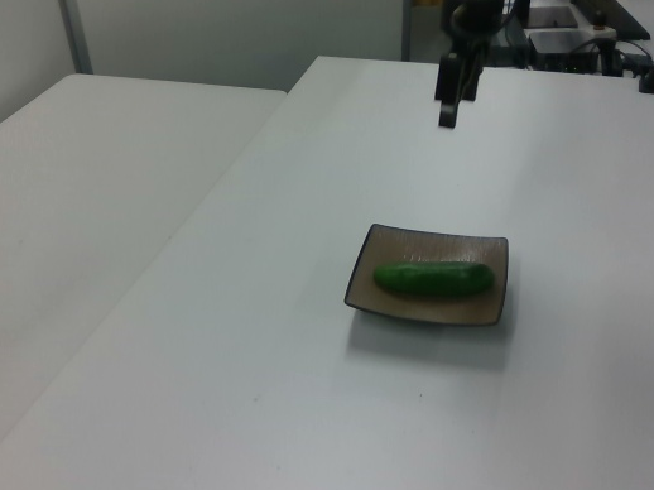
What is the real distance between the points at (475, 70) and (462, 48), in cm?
10.2
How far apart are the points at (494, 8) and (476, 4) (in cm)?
2.3
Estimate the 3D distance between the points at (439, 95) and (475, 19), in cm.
9.7
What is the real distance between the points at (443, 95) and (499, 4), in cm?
12.3
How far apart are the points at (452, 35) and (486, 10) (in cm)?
5.0
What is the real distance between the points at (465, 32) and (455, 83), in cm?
6.3
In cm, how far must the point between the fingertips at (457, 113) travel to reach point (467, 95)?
4.5
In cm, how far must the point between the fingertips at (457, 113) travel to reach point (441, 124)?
5.5
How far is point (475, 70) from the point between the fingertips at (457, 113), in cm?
6.4
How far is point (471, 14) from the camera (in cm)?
92.8
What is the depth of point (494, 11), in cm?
93.0
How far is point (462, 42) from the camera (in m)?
0.951
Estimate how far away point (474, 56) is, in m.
0.973
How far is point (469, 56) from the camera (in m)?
0.966
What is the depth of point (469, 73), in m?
0.973
